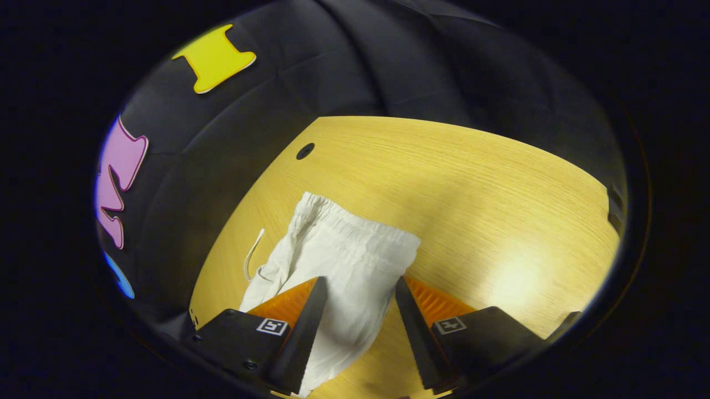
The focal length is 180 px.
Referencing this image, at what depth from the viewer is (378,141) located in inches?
9.76

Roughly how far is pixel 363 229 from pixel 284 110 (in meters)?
0.467

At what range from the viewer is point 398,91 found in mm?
406

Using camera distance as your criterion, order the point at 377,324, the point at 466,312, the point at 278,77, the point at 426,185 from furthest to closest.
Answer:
the point at 278,77 > the point at 426,185 > the point at 377,324 > the point at 466,312

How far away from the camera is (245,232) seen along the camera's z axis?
0.333 meters

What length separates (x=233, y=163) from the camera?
390mm

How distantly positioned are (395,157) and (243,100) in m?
0.416

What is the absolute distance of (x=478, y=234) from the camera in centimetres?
11.5

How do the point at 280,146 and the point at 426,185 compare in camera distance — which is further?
the point at 280,146

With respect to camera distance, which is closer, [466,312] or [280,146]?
[466,312]

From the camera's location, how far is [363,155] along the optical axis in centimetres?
24.6

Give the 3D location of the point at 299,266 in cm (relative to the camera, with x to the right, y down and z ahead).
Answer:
(-6.4, 8.0, 18.2)

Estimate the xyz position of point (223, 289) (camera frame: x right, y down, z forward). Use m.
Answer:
(-0.296, 0.217, 0.268)

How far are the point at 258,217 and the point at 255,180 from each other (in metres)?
0.201

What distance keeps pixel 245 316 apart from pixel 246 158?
48.0 centimetres

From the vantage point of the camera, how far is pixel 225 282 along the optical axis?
0.276m

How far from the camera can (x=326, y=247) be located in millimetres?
180

